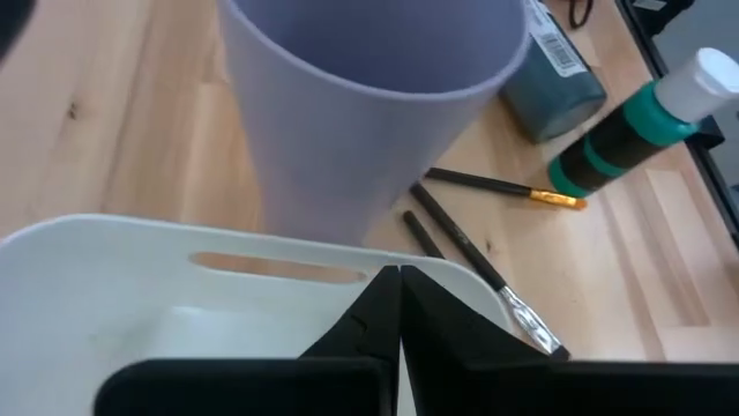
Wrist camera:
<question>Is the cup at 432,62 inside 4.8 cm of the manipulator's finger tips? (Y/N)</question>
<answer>N</answer>
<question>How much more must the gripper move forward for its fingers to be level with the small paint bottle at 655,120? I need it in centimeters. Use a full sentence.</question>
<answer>The remaining forward travel before the fingers are even with the small paint bottle at 655,120 is 9.2 cm.</answer>
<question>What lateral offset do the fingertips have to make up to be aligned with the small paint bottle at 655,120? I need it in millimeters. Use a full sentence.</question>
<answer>The horizontal offset in the image from the tool tip to the small paint bottle at 655,120 is 130 mm right.</answer>
